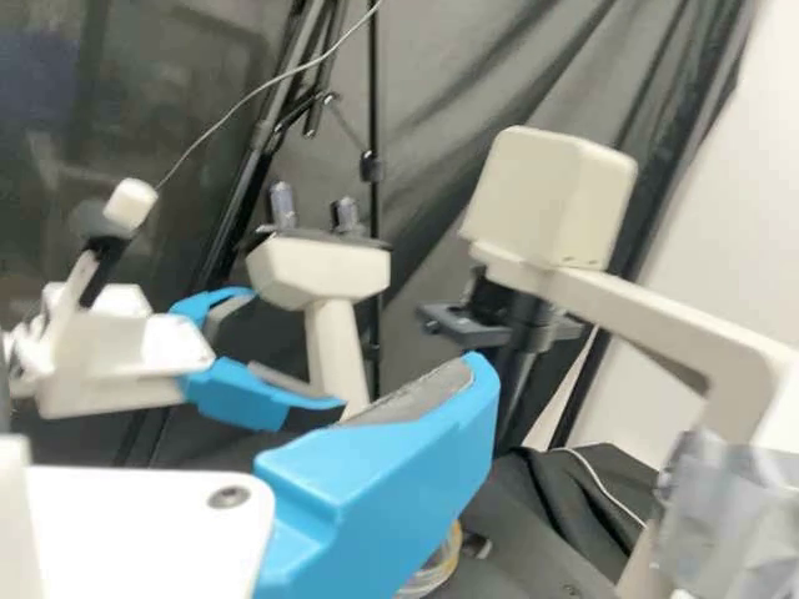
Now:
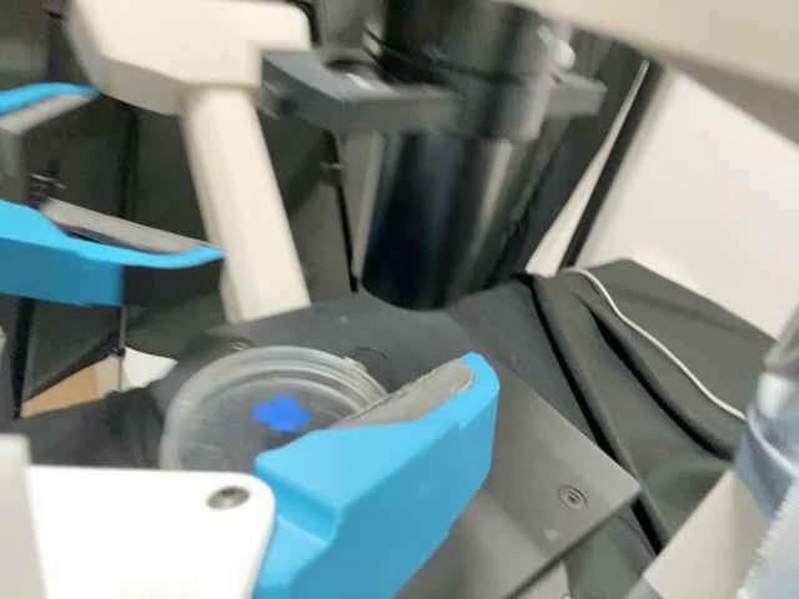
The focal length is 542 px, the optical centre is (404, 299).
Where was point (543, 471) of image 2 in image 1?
[551, 574]
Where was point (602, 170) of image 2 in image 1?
[584, 366]
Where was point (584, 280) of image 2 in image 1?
[572, 458]
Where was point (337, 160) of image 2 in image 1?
[376, 344]
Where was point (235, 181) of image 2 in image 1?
[340, 357]
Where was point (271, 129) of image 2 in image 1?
hidden
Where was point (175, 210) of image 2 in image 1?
hidden
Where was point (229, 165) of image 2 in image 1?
[337, 346]
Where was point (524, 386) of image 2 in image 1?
[535, 518]
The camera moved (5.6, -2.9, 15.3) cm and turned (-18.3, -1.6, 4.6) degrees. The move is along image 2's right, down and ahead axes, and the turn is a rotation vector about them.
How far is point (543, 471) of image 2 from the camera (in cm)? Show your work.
In image 1: (551, 574)
Lens distortion: small
Corrected for the turn = (551, 574) rotated by (18.3, 1.6, -4.6) degrees = (566, 371)
Disparity in y = 371 − 471 = -100 px
Pixels from centre = 371 − 299 = 72 px
Depth = (focal length × move down − pixels from centre × move ahead) / disparity = (542 × (-2.9) − 72 × 15.3) / (-100) = (-1571.8 − 1101.6) / (-100) = -2673.4 / (-100) = 26.7 cm
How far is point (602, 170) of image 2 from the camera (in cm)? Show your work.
In image 1: (584, 366)
Lens distortion: small
Corrected for the turn = (584, 366) rotated by (18.3, 1.6, -4.6) degrees = (602, 175)
Disparity in y = 175 − 170 = 5 px, too small to triangulate
Depth by eye ≈ 89.6 cm
